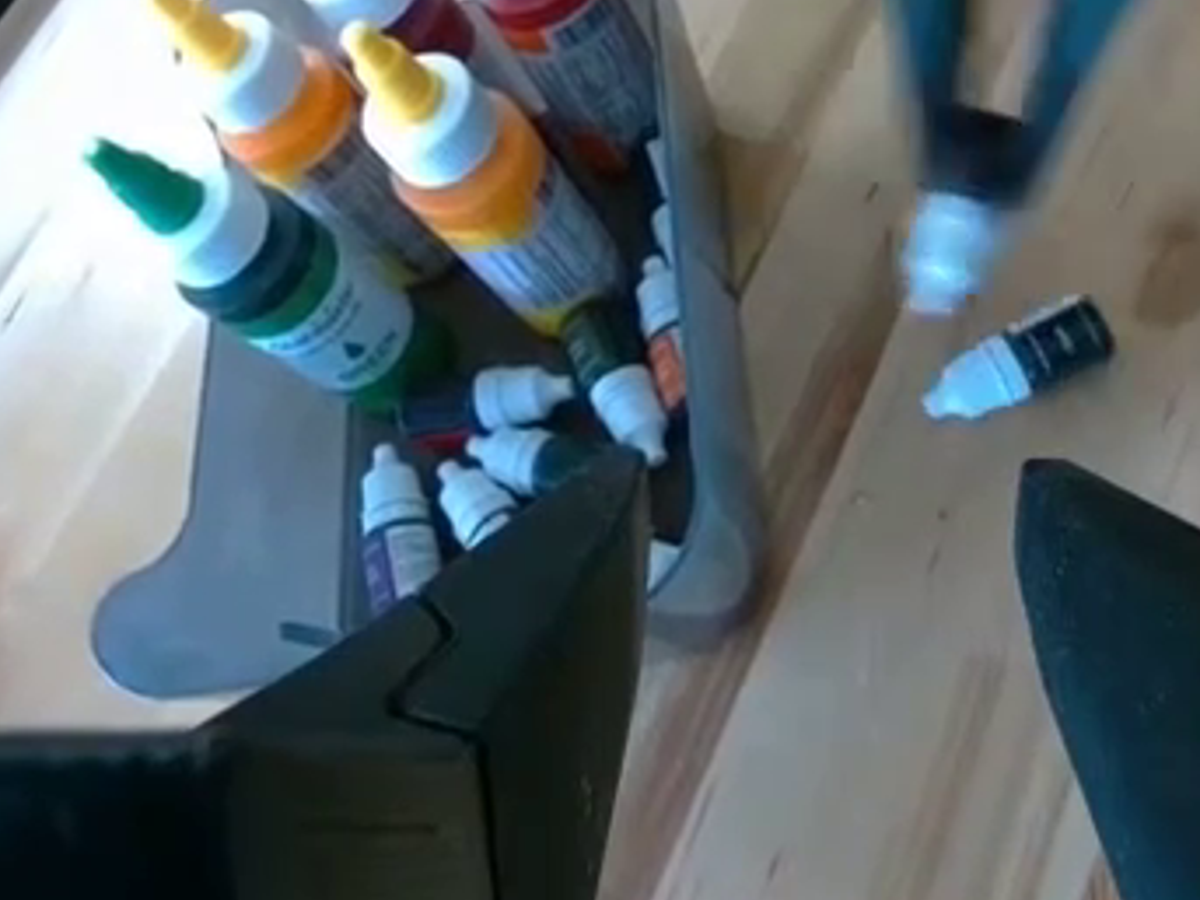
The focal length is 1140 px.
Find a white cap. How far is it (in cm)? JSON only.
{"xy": [627, 407], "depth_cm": 30.3}
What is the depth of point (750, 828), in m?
0.27
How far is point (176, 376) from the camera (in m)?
0.37
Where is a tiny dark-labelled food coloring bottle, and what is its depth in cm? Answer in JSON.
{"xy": [1058, 344], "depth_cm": 28.4}
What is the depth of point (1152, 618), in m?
0.08
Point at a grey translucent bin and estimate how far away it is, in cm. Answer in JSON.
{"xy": [246, 586], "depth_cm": 27.6}
